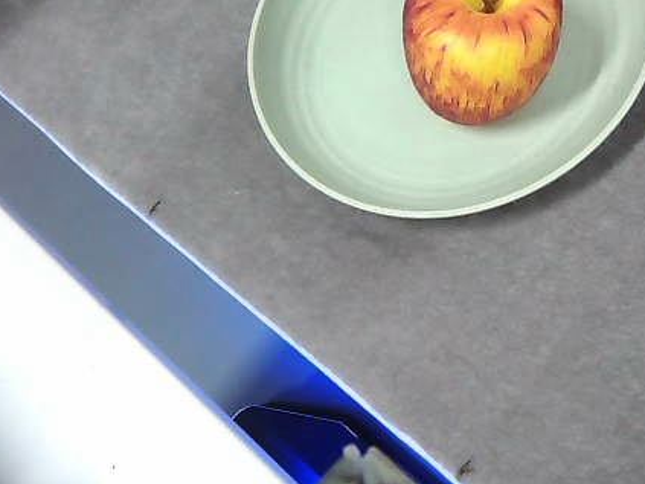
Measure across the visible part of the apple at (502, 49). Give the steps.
True size ≈ 6.6 cm
Endpoints: (404, 49), (557, 49)
Size in pixels = 557 − 404 = 153 px
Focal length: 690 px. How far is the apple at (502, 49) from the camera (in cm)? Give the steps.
Distance from the camera = focal length × true size ÷ size in pixels = 690 × 6.6 ÷ 153 = 29.8 cm
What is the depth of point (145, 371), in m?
0.359
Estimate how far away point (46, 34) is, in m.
0.436
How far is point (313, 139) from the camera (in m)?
0.362
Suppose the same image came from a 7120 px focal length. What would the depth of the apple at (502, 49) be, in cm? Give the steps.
Distance from the camera = focal length × true size ÷ size in pixels = 7120 × 6.6 ÷ 153 = 307.1 cm
